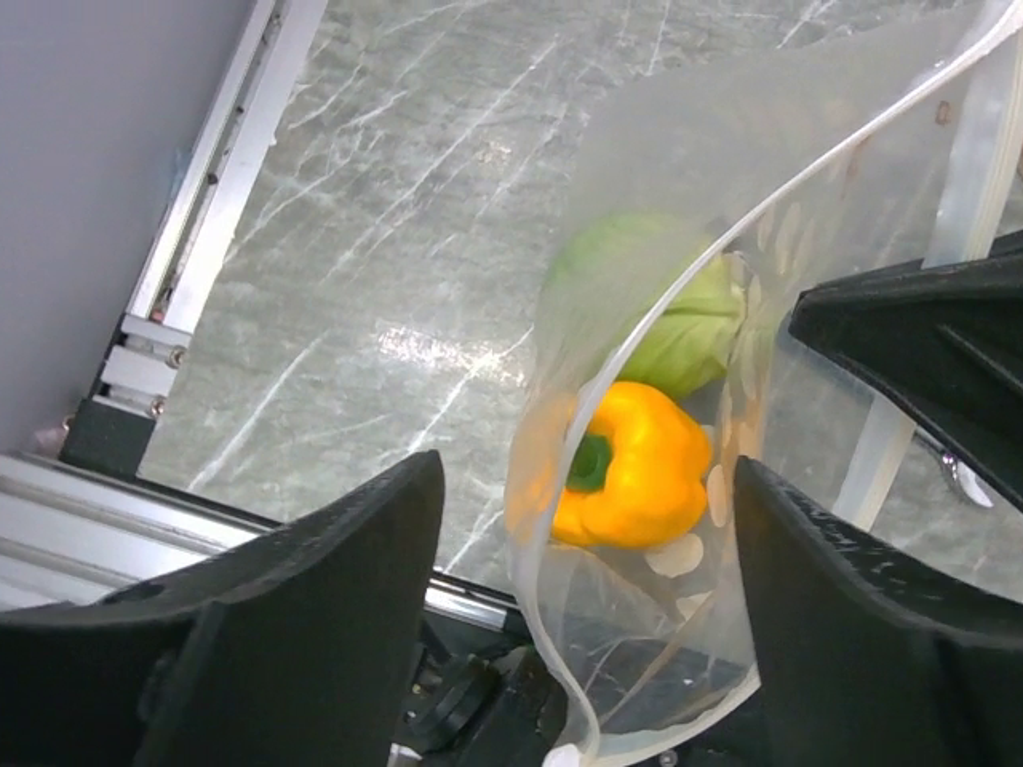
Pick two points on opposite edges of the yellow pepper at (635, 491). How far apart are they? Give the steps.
Real size: about 7.0 cm
Edge pixels: (618, 547), (666, 396)
Size in the image = sqrt((666 - 618)^2 + (547 - 396)^2) = 158 px
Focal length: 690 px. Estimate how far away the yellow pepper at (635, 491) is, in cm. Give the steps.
Depth = focal length * real size / size in the image = 690 * 7.0 / 158 = 30.6 cm
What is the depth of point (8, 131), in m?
0.303
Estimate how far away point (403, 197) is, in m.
0.394
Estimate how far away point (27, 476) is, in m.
0.360
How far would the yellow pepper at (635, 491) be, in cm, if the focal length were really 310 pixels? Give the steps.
Depth = focal length * real size / size in the image = 310 * 7.0 / 158 = 13.7 cm
